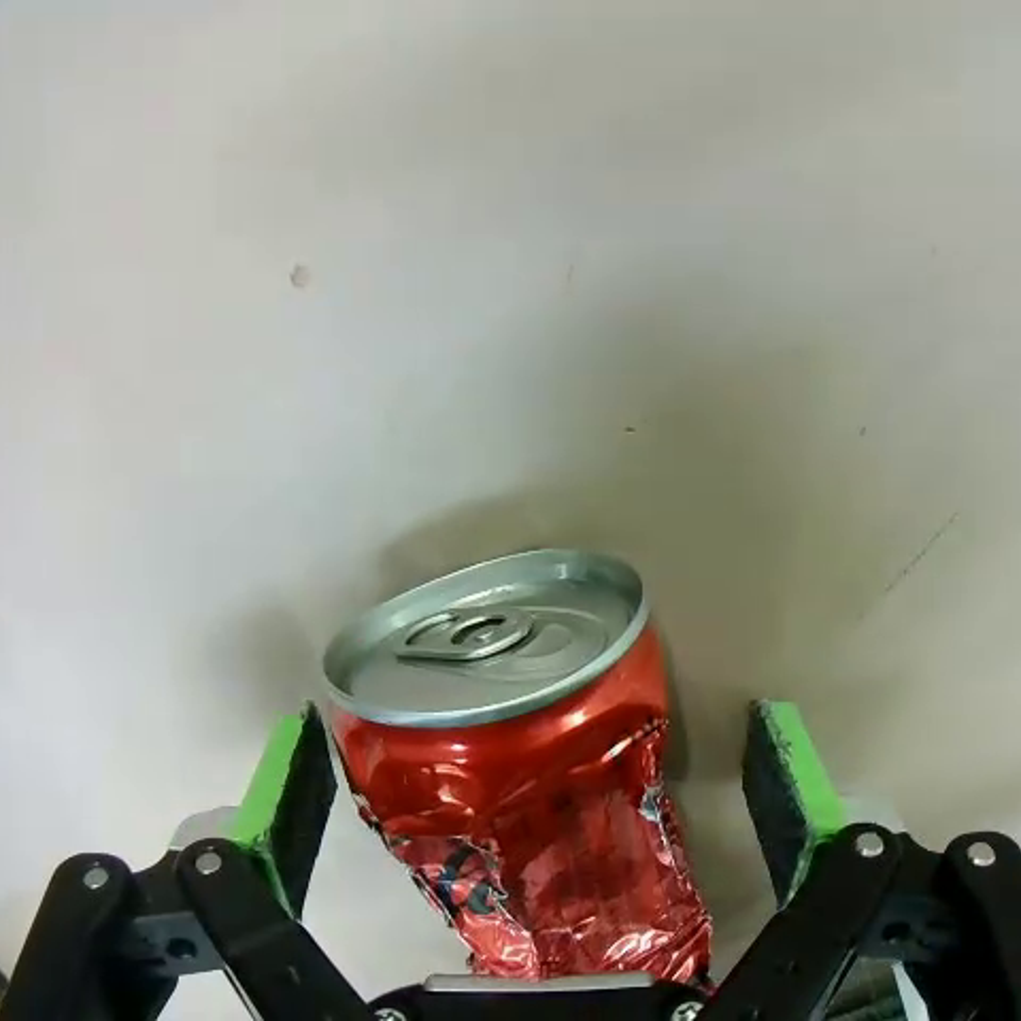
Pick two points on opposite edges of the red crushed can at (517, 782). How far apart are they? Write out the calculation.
Actual size ≈ 4.6 cm
Edge pixels: (361, 810), (661, 758)
Size in pixels = √((661 − 361)² + (810 − 758)²) = 304 px
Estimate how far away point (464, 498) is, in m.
0.137
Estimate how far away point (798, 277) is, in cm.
11.9
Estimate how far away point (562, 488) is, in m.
0.135
